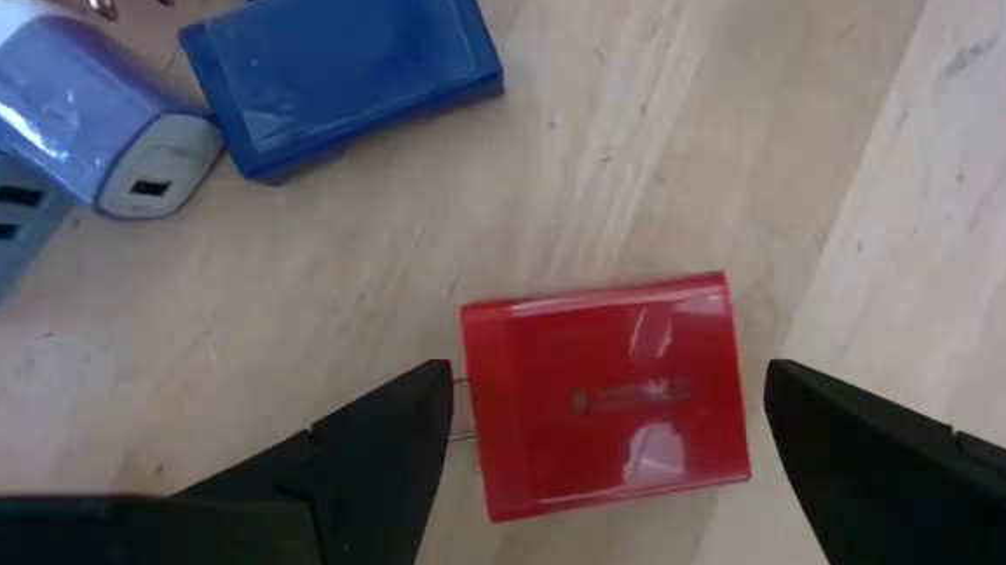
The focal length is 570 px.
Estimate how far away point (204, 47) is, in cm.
11.3
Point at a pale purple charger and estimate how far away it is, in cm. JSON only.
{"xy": [98, 115], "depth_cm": 10.2}
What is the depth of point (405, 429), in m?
0.082
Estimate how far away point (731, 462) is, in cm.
11.1
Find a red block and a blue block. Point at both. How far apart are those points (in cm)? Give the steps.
Red block: at (604, 396), depth ≈ 10.8 cm
Blue block: at (344, 63), depth ≈ 11.4 cm
Offset across the image ≈ 8.4 cm
Depth offset = 11.4 - 10.8 = 0.6 cm
Distance = sqrt(offset across the image^2 + depth offset^2) = sqrt(8.4^2 + 0.6^2) = 8.4 cm
